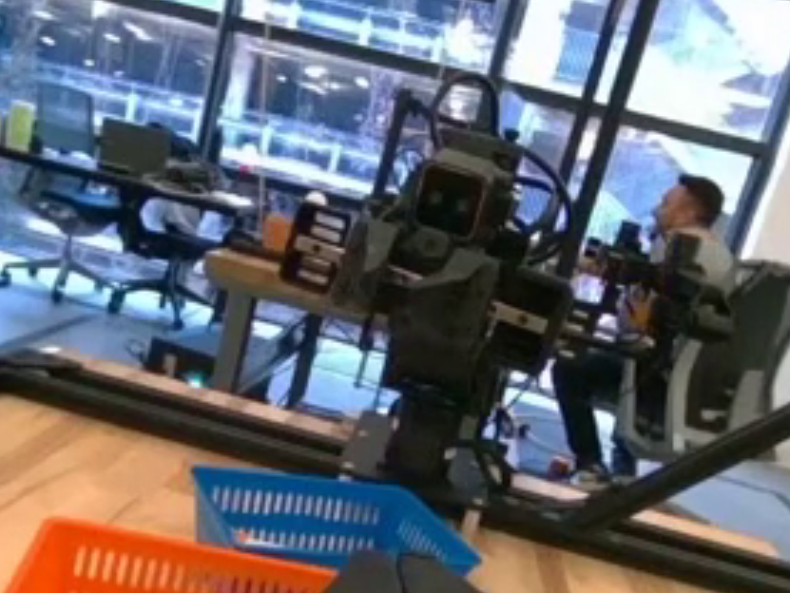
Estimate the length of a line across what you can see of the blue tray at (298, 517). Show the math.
Physical size ≈ 16.0 cm
Opposite edges: (197, 507), (457, 536)
Apparent size = √((457 − 197)² + (536 − 507)²) = 262 px
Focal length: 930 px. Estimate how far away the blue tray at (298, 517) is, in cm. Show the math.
Depth = focal length × physical size ÷ apparent size = 930 × 16.0 ÷ 262 = 56.8 cm
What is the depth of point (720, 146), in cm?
372.3
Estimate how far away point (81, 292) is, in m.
4.396
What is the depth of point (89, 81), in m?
4.023
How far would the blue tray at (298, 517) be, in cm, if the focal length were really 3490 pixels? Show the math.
Depth = focal length × physical size ÷ apparent size = 3490 × 16.0 ÷ 262 = 213.1 cm
